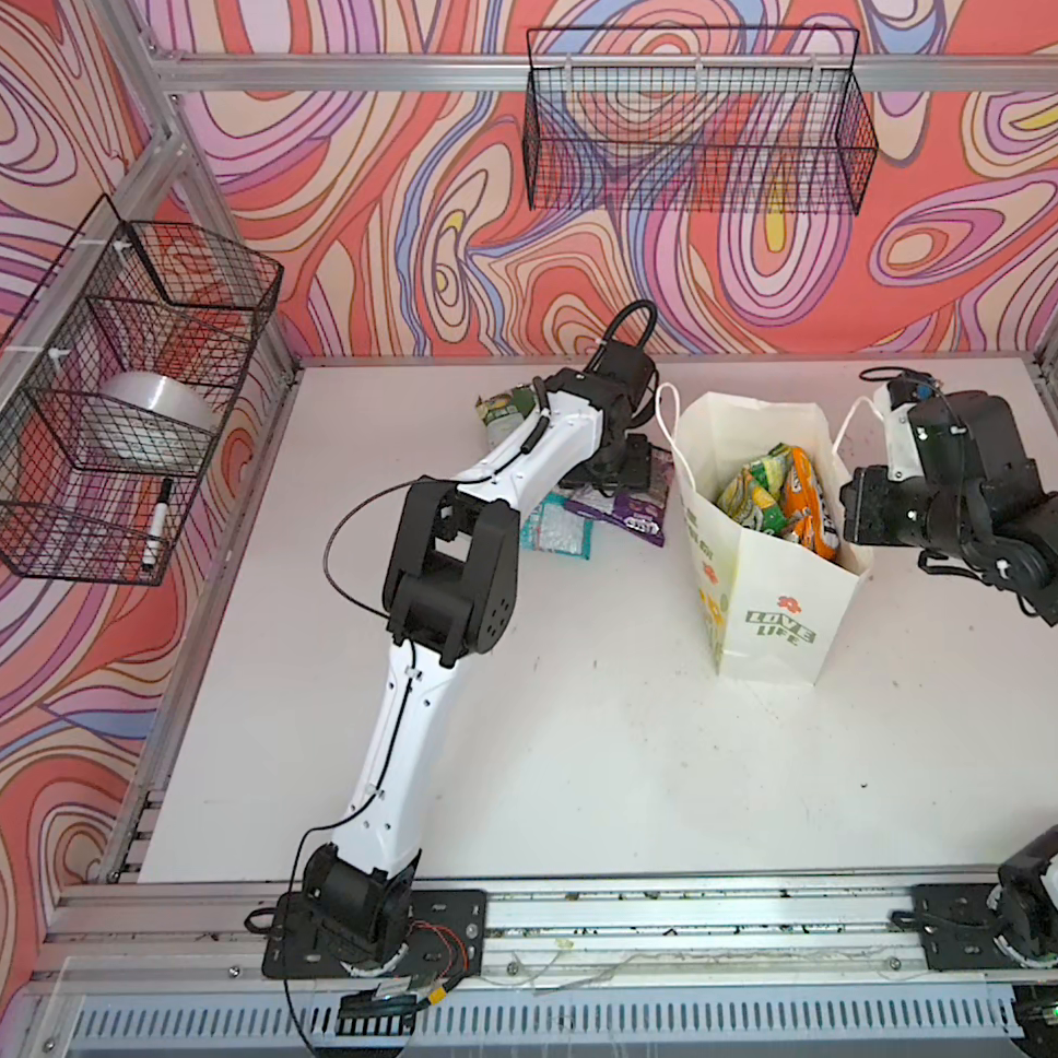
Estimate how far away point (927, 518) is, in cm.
61.4
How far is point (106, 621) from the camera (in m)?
0.854
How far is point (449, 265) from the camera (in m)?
1.155
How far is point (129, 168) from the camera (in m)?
0.896
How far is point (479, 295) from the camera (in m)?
1.195
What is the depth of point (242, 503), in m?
1.120
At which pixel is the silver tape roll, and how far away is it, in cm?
(162, 401), 74.8 cm
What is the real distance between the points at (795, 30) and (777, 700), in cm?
76.6
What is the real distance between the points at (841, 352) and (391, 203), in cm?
70.5
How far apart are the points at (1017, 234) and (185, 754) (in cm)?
122.7
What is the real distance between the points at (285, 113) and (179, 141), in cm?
12.5
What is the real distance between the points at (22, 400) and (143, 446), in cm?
9.8
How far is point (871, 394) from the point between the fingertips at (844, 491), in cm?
10.8
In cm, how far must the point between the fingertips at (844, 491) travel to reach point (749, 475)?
12.7
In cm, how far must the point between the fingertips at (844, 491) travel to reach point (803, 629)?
15.0
